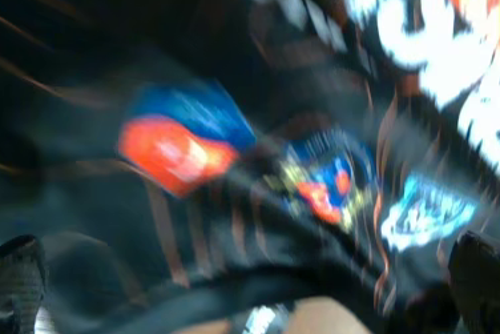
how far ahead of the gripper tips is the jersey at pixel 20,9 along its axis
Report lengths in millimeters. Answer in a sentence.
The along-axis distance from the fingertips to the jersey at pixel 20,9 works out to 41 millimeters.
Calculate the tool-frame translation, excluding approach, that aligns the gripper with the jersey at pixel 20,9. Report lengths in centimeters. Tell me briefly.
Go 5.9 centimeters left and 4.5 centimeters up.
